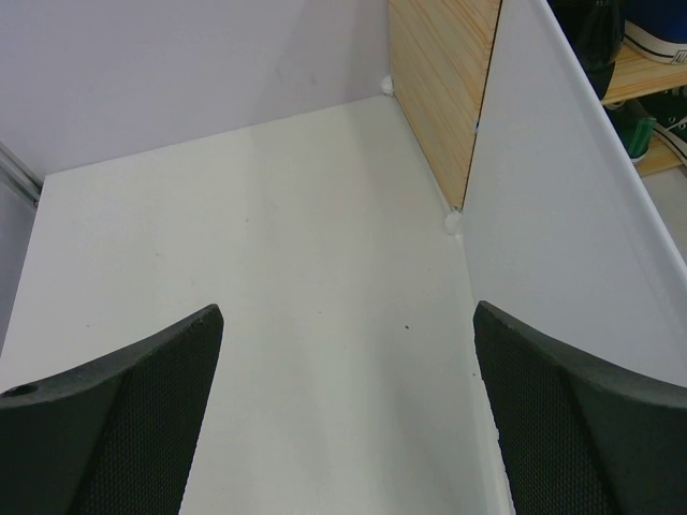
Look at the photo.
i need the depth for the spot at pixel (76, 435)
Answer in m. 0.071
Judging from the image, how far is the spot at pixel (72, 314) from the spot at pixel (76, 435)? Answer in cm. 55.8
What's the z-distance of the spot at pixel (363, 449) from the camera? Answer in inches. 16.4
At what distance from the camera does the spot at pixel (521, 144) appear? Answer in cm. 31.5
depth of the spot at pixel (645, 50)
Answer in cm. 46.5
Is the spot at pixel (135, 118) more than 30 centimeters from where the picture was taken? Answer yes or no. Yes
